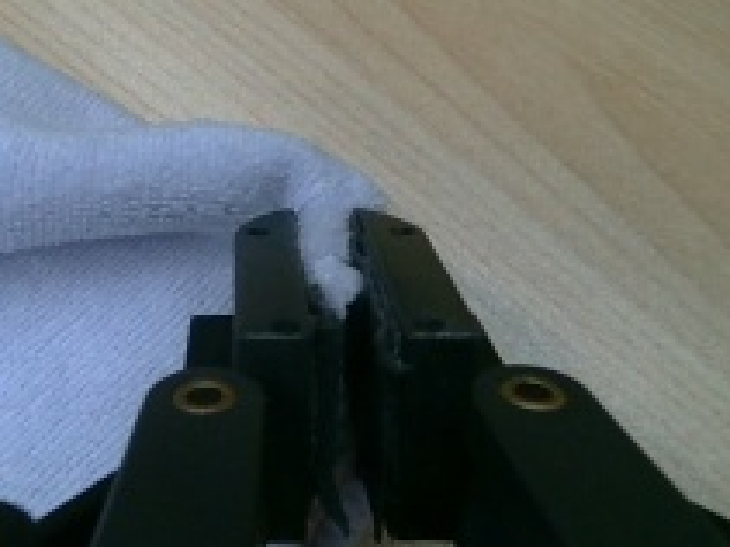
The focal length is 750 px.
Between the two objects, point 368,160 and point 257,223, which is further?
point 368,160

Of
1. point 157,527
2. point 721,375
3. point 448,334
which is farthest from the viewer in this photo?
point 721,375

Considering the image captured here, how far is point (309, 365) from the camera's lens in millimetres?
75

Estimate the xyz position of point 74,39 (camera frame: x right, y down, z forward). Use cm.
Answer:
(-5.3, -4.3, 12.9)

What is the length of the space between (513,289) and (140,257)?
0.193 feet

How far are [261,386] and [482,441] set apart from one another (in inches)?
0.84

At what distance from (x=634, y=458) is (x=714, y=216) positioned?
79 millimetres

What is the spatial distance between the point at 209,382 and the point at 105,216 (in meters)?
0.035

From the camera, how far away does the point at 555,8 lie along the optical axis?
5.59 inches

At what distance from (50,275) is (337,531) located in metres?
0.049

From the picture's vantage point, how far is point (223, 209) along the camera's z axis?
10.0cm

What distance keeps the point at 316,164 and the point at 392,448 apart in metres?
0.044

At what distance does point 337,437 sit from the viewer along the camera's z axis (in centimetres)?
8.9

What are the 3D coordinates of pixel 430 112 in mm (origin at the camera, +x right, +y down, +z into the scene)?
(11, -28, 132)

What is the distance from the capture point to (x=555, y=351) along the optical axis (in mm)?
121

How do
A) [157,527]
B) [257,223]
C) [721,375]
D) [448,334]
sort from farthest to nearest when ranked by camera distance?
1. [721,375]
2. [257,223]
3. [448,334]
4. [157,527]

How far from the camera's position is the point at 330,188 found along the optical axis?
0.104 meters

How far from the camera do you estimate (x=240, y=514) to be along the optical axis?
0.184 feet

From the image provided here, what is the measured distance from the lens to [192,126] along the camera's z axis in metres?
0.100

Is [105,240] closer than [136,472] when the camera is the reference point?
No

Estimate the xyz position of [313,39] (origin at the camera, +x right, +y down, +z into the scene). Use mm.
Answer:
(-10, -43, 134)

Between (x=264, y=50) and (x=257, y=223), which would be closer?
(x=257, y=223)

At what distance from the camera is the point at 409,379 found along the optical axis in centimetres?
7.5
